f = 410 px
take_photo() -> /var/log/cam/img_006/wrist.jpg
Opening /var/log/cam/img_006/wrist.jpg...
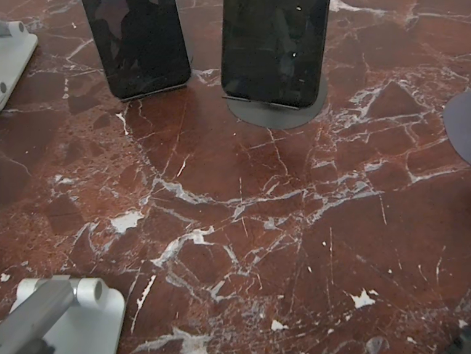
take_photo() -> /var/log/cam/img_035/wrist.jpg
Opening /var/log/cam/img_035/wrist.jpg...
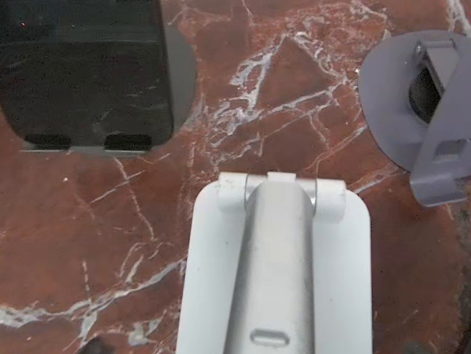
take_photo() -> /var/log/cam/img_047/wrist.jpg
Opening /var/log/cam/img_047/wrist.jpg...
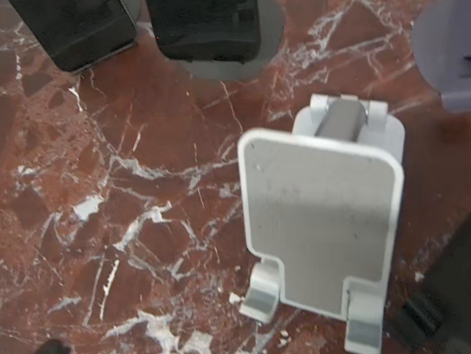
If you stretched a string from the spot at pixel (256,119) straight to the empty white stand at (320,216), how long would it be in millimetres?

116mm

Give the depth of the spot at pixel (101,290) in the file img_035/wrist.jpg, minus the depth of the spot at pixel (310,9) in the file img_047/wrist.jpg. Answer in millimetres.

-101mm

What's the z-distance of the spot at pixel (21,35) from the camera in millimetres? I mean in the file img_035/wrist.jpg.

147mm

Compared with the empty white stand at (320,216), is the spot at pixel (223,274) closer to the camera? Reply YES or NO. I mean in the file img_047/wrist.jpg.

NO

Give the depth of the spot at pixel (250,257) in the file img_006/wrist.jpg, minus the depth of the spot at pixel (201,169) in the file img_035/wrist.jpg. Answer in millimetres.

47mm

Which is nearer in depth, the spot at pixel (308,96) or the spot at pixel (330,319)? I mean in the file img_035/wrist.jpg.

The spot at pixel (330,319)

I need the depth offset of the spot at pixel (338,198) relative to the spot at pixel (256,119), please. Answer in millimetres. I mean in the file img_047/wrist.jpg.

-111mm

